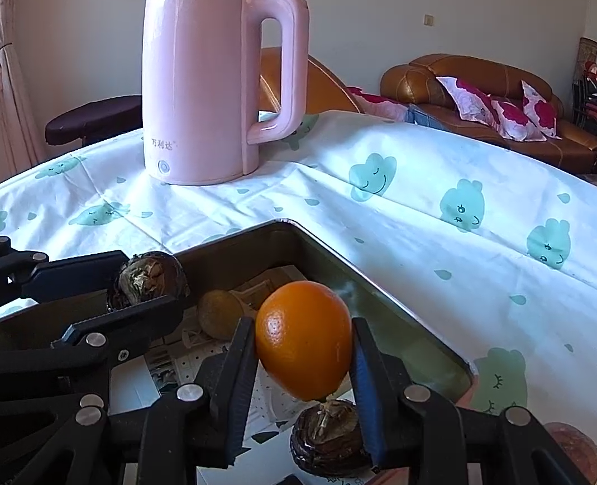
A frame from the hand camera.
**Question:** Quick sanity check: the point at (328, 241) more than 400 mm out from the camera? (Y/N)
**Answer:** N

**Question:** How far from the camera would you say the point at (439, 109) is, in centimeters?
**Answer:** It's roughly 191.8 cm from the lens.

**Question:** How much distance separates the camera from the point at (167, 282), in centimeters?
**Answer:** I'd say 14.4 cm.

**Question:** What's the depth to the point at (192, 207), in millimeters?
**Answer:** That's 315 mm.

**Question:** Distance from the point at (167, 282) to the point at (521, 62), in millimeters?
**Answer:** It's about 3660 mm.

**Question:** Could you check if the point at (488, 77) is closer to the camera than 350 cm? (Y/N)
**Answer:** Y

